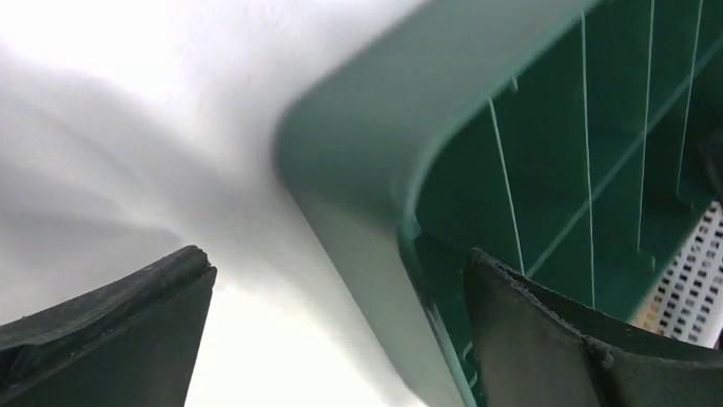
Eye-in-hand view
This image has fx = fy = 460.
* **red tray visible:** NO
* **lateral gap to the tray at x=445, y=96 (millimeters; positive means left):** -32
